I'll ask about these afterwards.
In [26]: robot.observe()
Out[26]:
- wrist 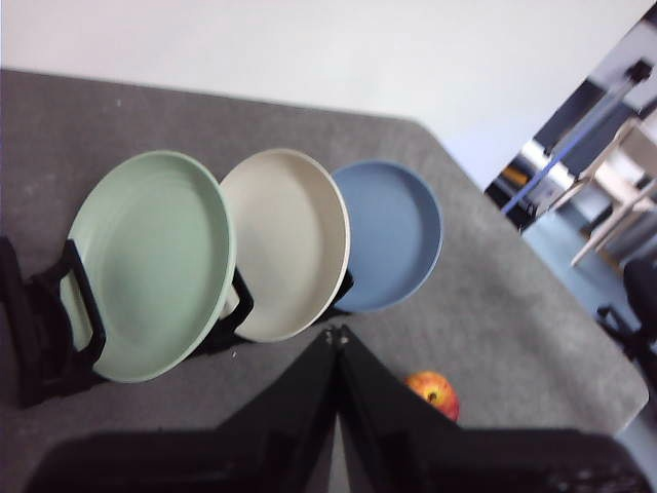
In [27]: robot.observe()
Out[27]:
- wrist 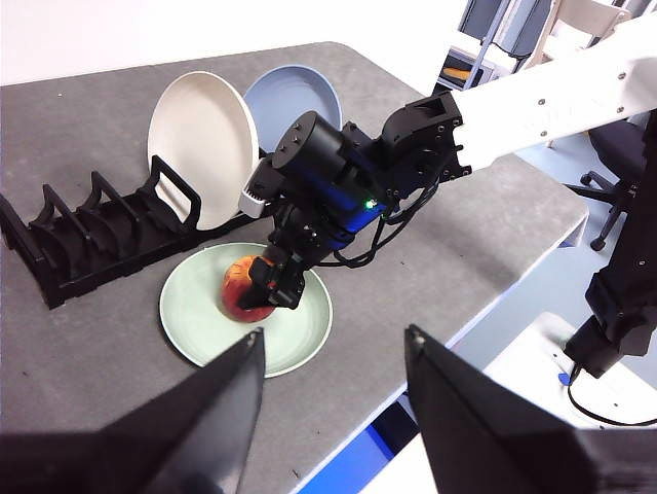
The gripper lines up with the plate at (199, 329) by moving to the left.
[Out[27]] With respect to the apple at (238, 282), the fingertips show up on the right side of the frame.
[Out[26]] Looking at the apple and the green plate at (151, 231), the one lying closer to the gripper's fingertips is the green plate.
